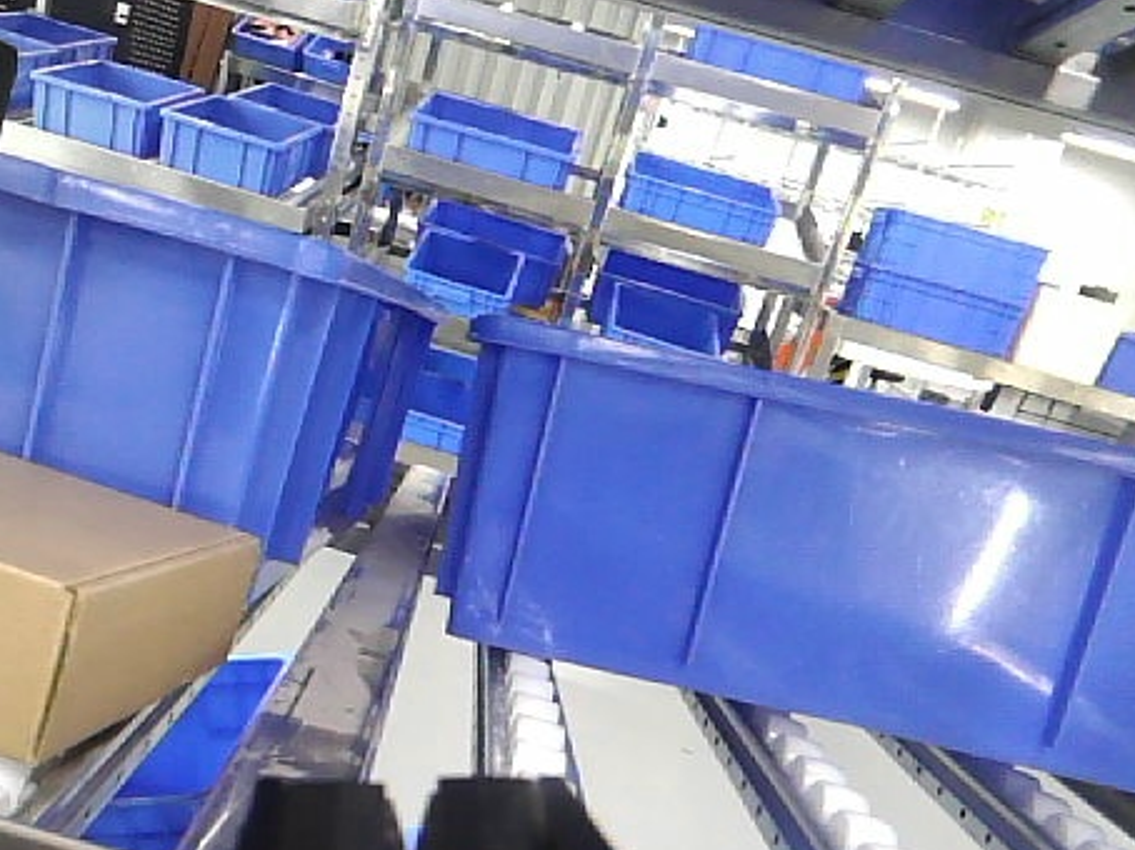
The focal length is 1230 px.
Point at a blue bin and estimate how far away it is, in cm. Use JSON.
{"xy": [666, 513], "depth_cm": 64.4}
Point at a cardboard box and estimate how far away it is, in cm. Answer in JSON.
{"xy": [1, 601], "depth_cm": 34.7}
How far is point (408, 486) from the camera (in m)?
0.97
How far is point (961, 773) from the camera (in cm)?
71.8
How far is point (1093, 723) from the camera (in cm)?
64.3
